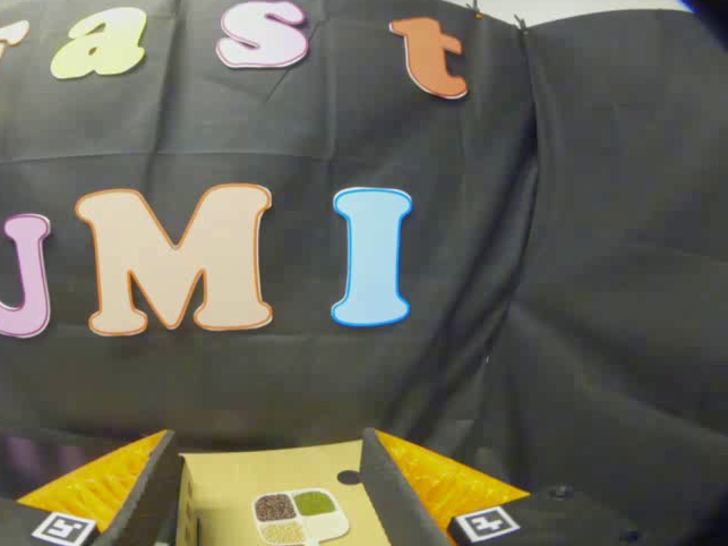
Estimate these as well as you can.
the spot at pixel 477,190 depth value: 32.5 inches.
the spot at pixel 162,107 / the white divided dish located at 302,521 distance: 35.9 inches.
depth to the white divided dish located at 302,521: 19.5 inches.
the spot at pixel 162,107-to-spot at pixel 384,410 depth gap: 10.3 inches.
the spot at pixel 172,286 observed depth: 24.1 inches.
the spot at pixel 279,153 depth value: 26.0 inches.
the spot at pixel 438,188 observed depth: 31.3 inches.
